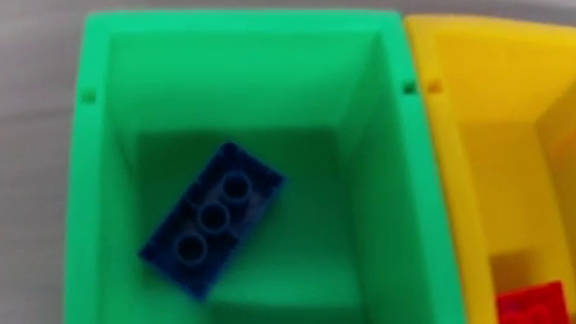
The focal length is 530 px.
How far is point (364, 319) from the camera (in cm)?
21.7
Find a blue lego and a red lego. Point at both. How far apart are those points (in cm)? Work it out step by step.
Blue lego: pixel (226, 201), depth ≈ 21.2 cm
Red lego: pixel (532, 315), depth ≈ 20.8 cm
Offset in the image plane ≈ 14.6 cm
Depth offset = 21.2 − 20.8 = 0.4 cm
Distance = √(offset in the image plane² + depth offset²) = √(14.6² + 0.4²) = 14.6 cm
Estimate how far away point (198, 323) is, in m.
0.210
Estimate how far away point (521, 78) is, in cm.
23.5
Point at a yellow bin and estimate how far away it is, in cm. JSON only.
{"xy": [556, 180], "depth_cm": 26.1}
